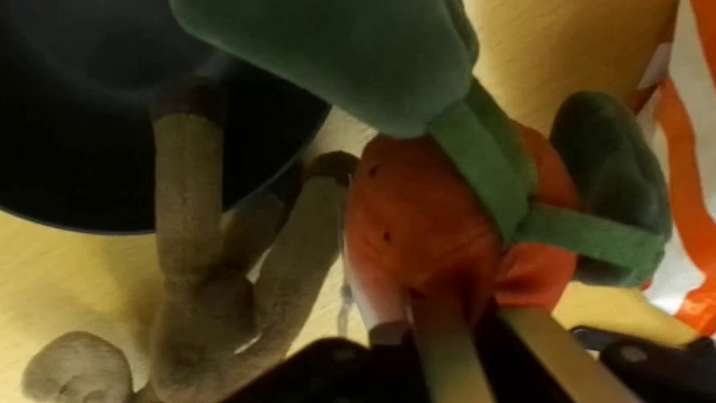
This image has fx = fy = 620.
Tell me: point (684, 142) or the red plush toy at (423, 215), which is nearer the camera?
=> The red plush toy at (423, 215)
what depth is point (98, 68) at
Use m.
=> 0.27 m
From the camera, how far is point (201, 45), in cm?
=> 28 cm
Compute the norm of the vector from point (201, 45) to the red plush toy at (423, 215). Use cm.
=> 18 cm
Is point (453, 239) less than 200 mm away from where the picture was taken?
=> Yes
